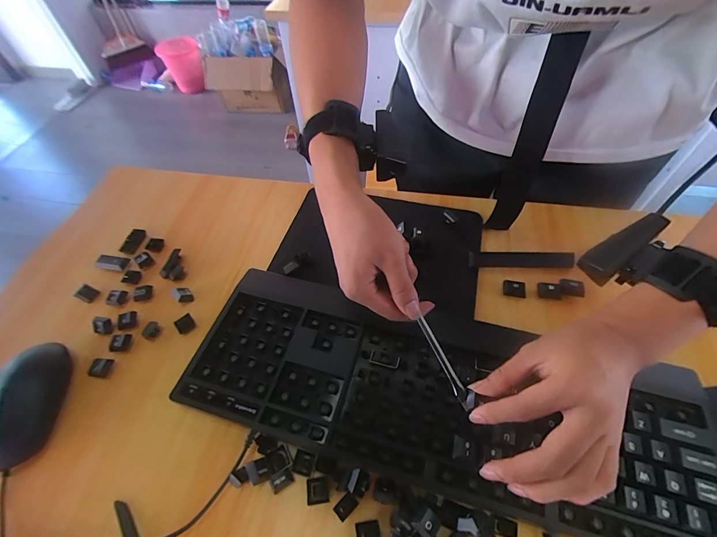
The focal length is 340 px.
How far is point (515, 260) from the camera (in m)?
0.38
